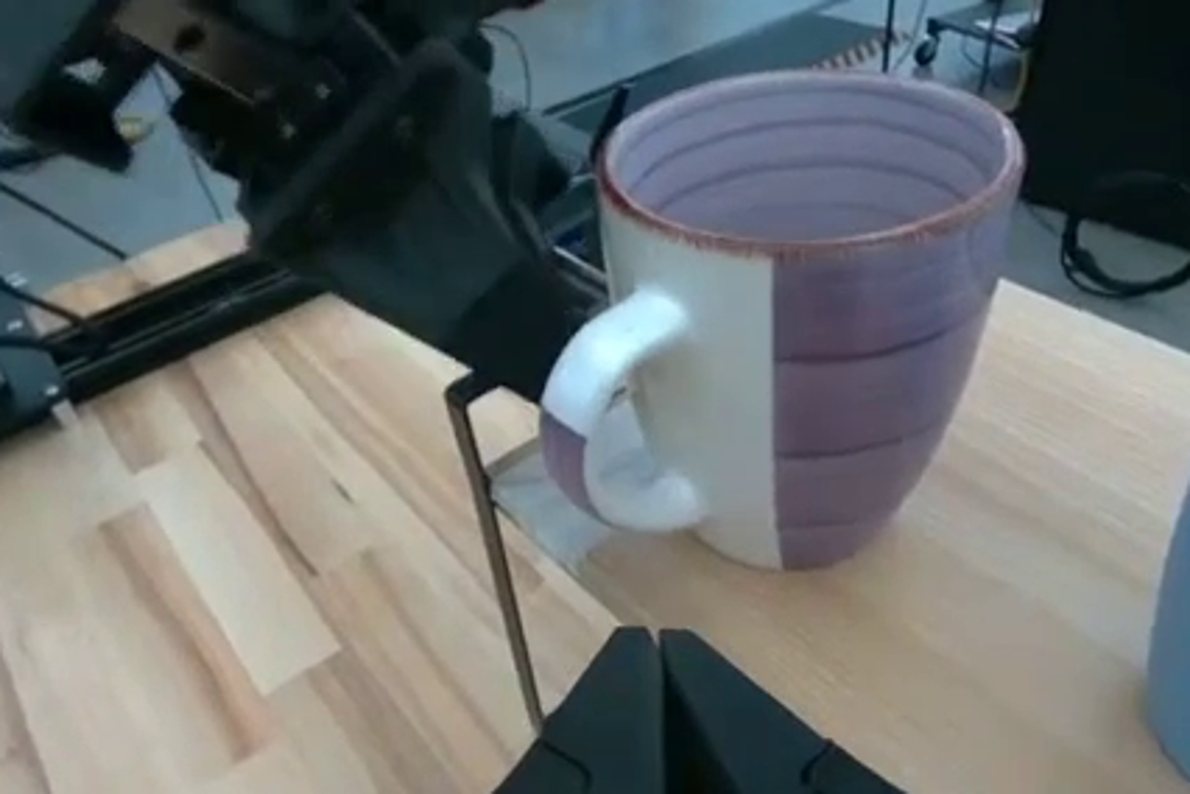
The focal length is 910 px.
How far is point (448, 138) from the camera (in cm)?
19.6
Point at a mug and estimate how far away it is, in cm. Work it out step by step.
Position in the image: (808, 185)
Edges: (721, 548), (833, 72)
Size in the image = sqrt((833 - 721)**2 + (548 - 72)**2) = 489 px
Physical size ~ 11.8 cm
Depth = focal length * physical size / size in the image = 910 * 11.8 / 489 = 22.0 cm
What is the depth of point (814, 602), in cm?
23.3
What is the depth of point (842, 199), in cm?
22.4
